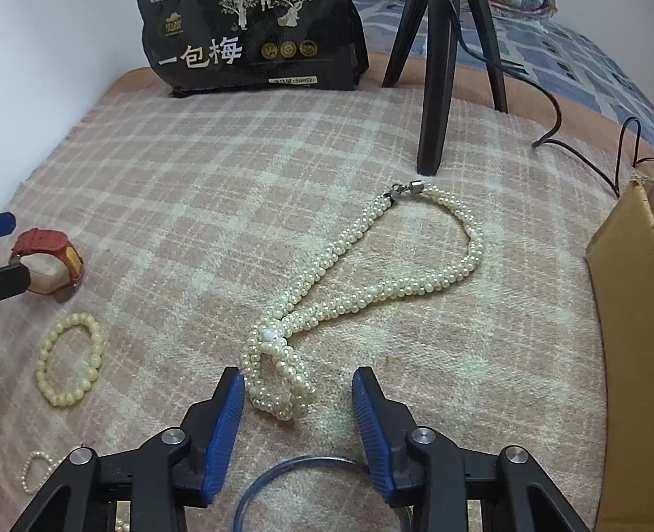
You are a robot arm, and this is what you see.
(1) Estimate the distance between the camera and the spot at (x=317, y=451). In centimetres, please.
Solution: Approx. 11.1 centimeters.
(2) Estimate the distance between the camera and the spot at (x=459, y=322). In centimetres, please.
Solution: Approx. 13.6 centimeters.
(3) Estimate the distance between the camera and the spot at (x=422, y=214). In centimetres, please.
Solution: Approx. 17.4 centimeters.
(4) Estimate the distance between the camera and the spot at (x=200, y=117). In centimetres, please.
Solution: Approx. 26.9 centimeters.
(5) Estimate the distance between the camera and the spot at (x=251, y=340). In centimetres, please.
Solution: Approx. 13.2 centimeters.
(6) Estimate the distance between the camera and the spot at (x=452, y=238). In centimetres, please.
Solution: Approx. 16.3 centimeters.
